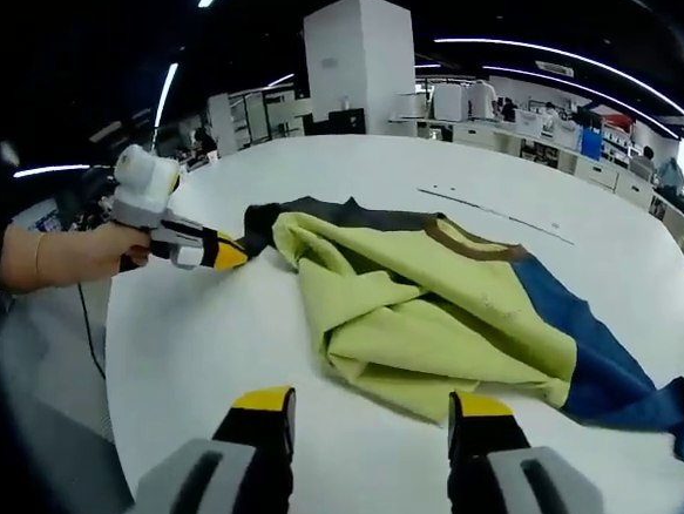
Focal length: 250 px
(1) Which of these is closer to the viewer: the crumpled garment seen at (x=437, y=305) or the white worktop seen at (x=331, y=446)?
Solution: The white worktop
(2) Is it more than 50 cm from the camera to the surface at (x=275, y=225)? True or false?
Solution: False
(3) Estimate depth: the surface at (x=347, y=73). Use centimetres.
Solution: 222.8 cm
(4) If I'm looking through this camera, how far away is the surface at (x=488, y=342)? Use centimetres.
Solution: 14.8 cm
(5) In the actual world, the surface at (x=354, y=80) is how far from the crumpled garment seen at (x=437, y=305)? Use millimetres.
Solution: 2861 mm
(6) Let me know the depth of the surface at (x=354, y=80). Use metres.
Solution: 2.227 m
